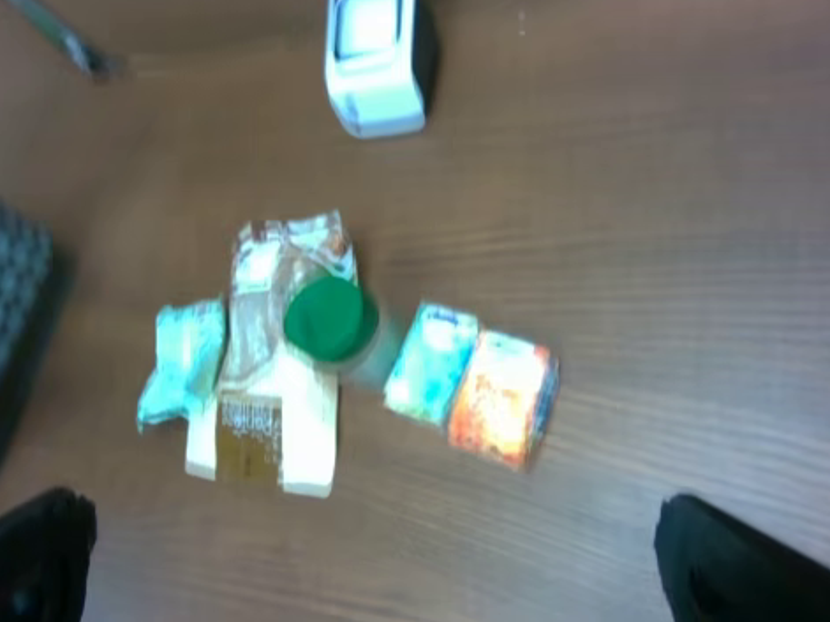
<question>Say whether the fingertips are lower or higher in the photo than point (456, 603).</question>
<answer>higher</answer>
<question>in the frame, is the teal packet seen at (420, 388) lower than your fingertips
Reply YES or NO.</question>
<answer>NO</answer>
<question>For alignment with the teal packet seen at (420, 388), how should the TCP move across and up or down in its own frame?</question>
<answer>0.022m to the right, then 0.146m down</answer>
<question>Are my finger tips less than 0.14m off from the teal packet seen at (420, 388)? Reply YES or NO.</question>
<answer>NO</answer>
